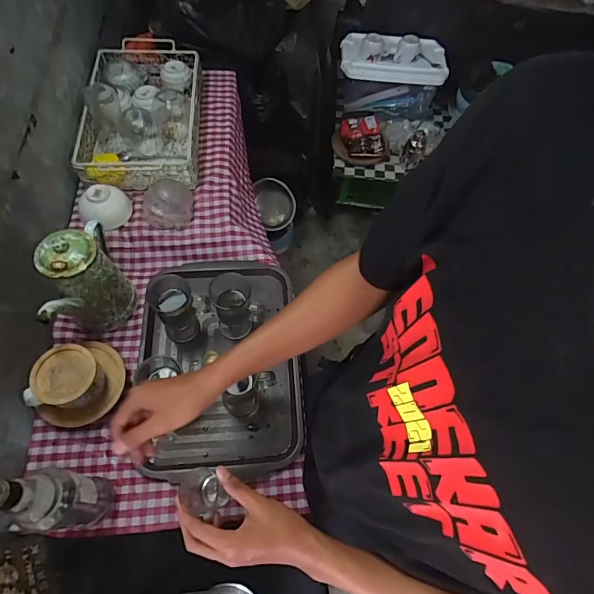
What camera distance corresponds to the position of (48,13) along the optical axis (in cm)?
84.1

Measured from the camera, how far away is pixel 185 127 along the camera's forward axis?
103.9cm

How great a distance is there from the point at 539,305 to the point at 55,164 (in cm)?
93.2

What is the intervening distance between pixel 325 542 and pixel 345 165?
4.461 feet

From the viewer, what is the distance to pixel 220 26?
1135mm

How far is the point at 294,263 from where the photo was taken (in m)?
1.788

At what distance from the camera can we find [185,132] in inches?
40.93

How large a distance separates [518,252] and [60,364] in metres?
0.695

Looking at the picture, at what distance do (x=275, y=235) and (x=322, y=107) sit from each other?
0.499 metres

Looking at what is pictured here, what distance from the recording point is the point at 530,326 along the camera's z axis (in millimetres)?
208

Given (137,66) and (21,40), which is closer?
(21,40)

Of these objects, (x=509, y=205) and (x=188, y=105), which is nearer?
(x=509, y=205)

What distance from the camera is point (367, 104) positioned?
64.11 inches

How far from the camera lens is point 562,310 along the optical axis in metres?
0.198

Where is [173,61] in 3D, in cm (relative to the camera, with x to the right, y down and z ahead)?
(-32.7, -62.5, 106.3)

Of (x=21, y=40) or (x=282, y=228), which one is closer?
(x=21, y=40)

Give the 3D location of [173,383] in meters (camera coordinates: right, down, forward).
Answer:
(-0.142, 0.100, 0.462)

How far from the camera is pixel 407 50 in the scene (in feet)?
4.967

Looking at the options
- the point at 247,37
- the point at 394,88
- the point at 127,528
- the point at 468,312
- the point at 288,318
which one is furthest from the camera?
the point at 394,88

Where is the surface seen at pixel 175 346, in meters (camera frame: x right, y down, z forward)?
(-0.250, 0.101, 0.825)

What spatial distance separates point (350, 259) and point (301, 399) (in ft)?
1.250

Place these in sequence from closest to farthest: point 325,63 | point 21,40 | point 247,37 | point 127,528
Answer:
point 127,528
point 21,40
point 247,37
point 325,63

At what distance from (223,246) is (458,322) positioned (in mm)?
719
